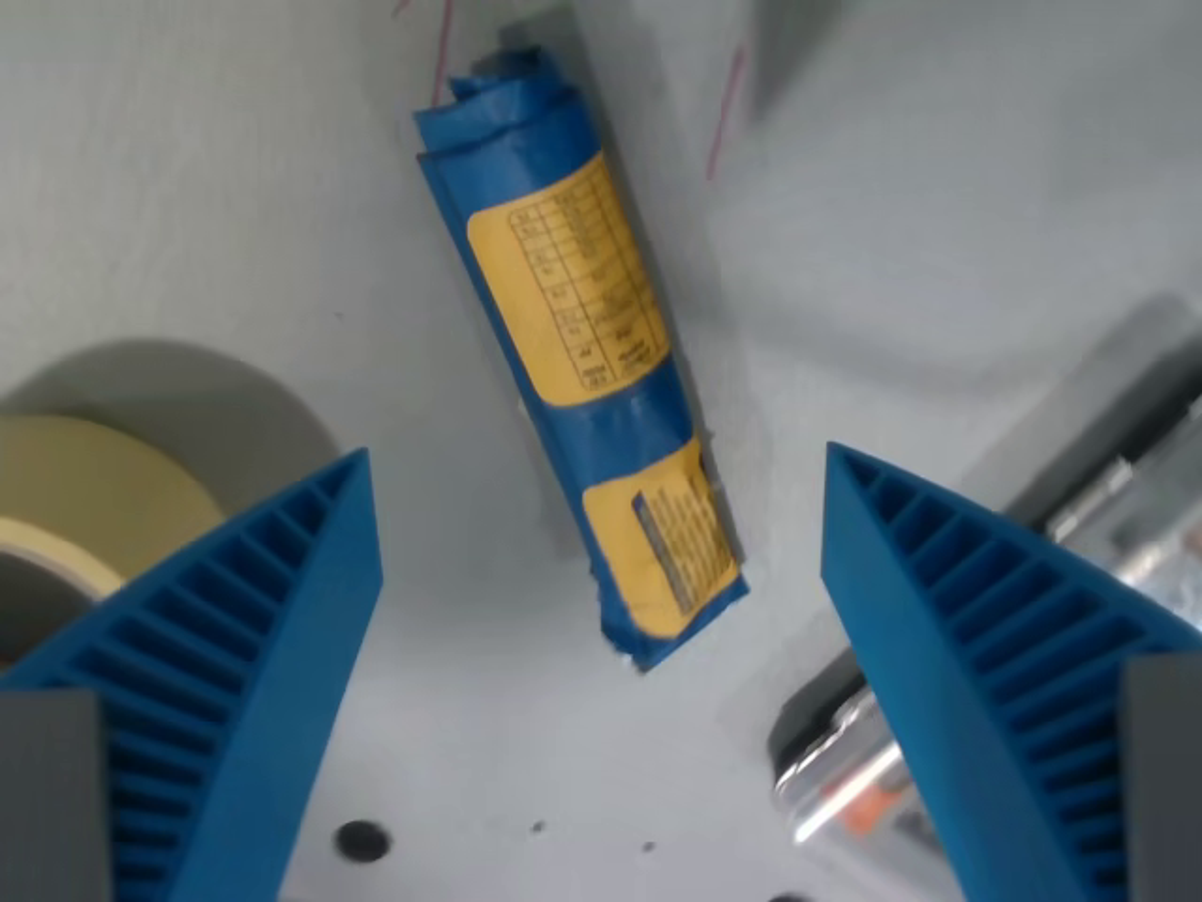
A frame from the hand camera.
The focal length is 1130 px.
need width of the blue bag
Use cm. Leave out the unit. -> 3.8
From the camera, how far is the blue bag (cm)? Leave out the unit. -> 25.5
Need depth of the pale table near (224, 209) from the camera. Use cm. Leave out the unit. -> 26.8
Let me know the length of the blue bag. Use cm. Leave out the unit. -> 14.7
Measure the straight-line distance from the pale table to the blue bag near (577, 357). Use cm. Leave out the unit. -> 9.1
